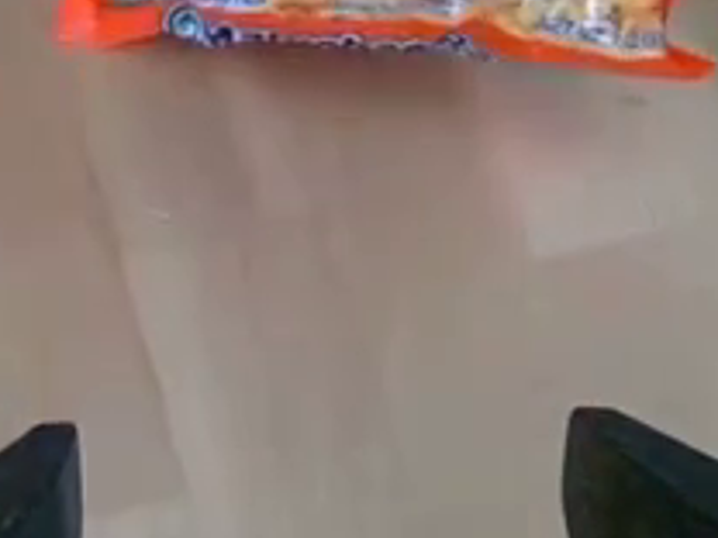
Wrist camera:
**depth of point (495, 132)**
0.273 m

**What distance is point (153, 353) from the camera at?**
0.229 m

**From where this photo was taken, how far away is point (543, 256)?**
0.264 m

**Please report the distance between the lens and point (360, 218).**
0.254 m

